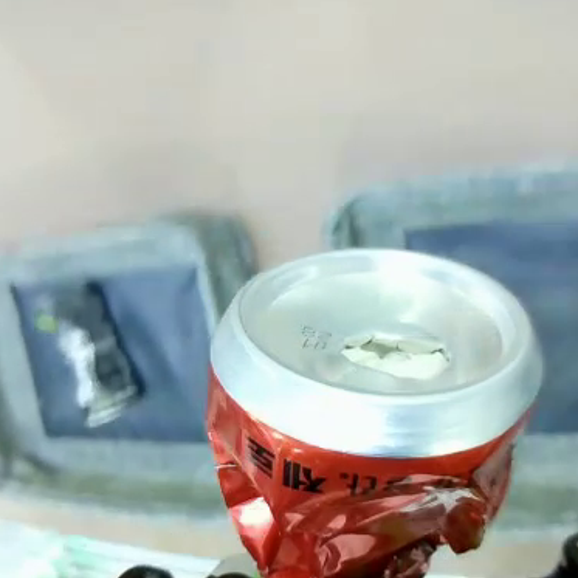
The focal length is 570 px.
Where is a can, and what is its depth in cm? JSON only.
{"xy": [375, 377], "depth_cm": 10.6}
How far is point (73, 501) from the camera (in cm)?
45.3
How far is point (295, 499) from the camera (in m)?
0.106
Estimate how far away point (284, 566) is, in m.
0.109
